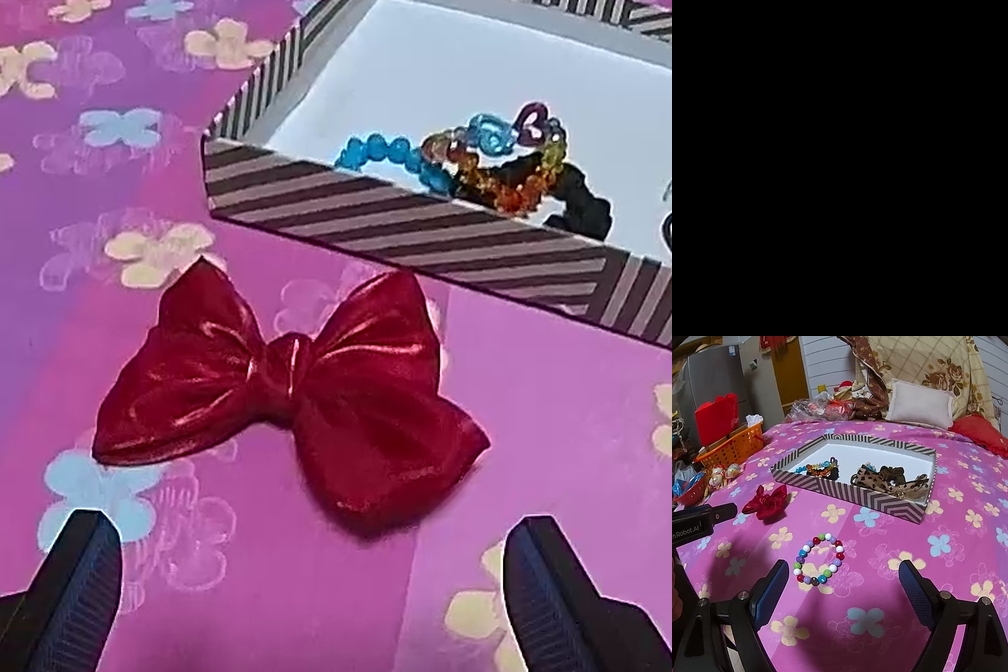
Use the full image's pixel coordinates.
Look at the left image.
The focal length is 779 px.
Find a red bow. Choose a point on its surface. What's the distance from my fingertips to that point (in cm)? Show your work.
Where the fingertips would meet: pixel (307, 549), depth: about 13.1 cm
Red bow: pixel (290, 392), depth: about 22.0 cm
Ahead = object depth - fingertip depth = 22.0 - 13.1 = 8.9 cm
Right of the fingertips: about -0.5 cm
Down from the fingertips: about -2.2 cm
Straight-line distance = sqrt(ahead^2 + right^2 + down^2) = sqrt(8.9^2 + (-0.5)^2 + (-2.2)^2) = 9.2 cm
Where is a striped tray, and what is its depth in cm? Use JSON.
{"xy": [584, 304], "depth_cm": 25.5}
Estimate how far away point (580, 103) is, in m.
0.36
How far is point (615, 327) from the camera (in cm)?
25.8
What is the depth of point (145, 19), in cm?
40.6
